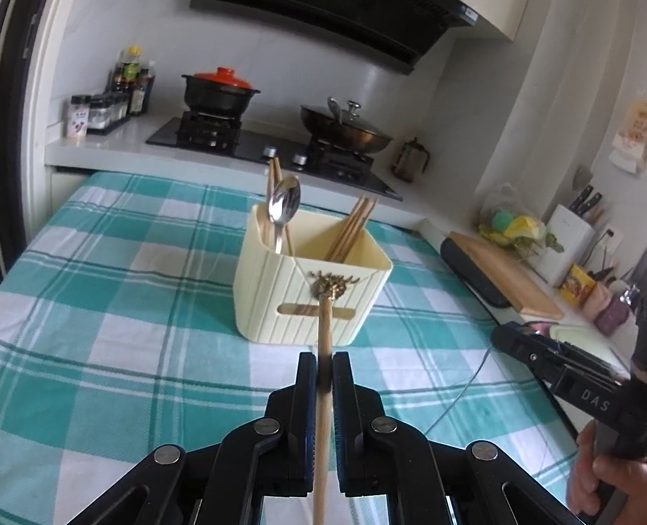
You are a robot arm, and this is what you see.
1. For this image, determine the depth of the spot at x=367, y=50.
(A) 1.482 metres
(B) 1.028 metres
B
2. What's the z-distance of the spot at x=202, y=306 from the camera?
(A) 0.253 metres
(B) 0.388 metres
B
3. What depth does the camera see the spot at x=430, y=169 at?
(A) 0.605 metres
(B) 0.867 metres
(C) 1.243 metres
C
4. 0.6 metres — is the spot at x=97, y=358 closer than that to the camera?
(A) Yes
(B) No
A
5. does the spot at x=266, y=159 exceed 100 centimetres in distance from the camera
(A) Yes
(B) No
B
